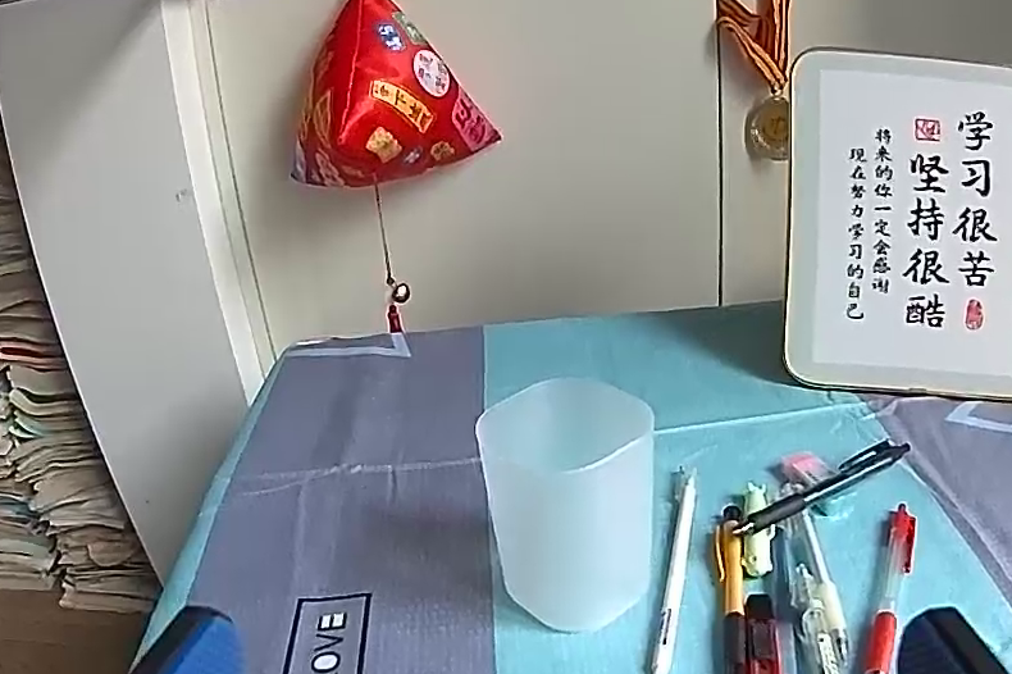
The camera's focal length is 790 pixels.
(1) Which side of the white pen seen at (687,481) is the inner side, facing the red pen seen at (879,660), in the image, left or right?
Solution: Right
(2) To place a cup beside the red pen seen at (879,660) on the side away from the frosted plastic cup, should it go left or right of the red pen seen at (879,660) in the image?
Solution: Right
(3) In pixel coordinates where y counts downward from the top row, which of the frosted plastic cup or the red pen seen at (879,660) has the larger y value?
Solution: The red pen
